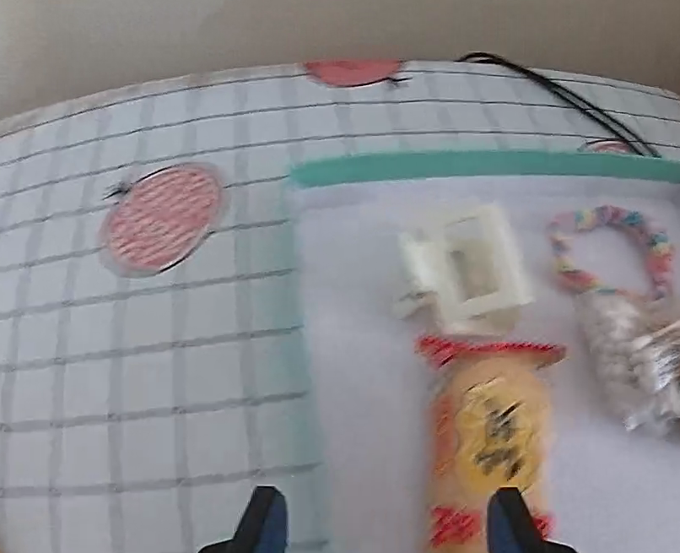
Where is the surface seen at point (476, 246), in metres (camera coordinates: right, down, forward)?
(0.054, -0.012, 0.201)

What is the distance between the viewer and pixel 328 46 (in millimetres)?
363

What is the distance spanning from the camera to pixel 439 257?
0.685ft

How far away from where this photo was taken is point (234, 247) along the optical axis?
0.710ft

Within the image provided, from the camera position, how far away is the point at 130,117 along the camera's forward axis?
0.259 meters

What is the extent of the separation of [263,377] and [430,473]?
0.070 metres

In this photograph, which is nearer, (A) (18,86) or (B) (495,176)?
(B) (495,176)

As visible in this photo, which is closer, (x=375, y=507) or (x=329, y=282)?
(x=375, y=507)

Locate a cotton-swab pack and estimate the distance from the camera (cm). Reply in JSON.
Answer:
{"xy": [656, 362], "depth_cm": 18.2}

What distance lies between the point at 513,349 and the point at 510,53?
0.307m

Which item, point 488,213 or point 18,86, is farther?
point 18,86

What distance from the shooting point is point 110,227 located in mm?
220

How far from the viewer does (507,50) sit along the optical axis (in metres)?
0.383

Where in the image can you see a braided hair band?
(610, 252)

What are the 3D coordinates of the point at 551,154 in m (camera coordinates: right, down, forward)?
(0.099, -0.061, 0.229)

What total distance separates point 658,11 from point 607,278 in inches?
12.33

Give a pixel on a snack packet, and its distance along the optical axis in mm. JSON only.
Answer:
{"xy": [492, 464], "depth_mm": 157}

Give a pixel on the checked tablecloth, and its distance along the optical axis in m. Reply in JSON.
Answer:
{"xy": [49, 261], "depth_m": 0.209}

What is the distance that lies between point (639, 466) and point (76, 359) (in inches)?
9.01

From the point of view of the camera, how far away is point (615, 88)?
313 millimetres

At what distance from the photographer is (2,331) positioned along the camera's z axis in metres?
0.190
